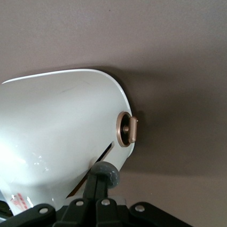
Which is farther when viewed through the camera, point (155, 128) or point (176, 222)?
point (155, 128)

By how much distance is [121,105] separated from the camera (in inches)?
9.12

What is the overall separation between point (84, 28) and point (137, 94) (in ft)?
0.329

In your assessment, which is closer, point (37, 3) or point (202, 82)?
point (202, 82)

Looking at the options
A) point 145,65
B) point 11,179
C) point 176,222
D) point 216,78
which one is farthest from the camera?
point 145,65

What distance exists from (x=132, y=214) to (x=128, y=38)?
0.184 m

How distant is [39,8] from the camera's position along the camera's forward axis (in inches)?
10.05

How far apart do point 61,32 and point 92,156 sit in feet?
0.550

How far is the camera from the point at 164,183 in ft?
0.960

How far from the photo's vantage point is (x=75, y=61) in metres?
0.266

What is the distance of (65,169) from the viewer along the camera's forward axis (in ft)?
0.478

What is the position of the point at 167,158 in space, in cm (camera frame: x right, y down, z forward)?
(7.2, 6.0, 27.3)

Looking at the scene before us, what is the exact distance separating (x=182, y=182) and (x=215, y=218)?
0.233 ft

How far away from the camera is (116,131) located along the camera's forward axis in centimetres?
21.5

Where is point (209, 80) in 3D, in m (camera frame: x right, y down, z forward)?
(0.099, -0.034, 0.213)

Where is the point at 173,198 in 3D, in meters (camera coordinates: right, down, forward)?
(0.087, 0.123, 0.297)

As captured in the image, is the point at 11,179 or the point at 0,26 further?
the point at 0,26

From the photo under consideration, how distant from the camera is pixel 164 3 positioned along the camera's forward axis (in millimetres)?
200

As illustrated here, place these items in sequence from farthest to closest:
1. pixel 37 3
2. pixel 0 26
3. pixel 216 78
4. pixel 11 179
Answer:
pixel 0 26 > pixel 37 3 > pixel 216 78 > pixel 11 179

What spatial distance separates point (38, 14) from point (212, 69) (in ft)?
0.711

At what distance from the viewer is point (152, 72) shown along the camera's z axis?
0.233 meters

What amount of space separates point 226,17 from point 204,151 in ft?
0.482

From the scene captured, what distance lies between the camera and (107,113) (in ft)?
0.675
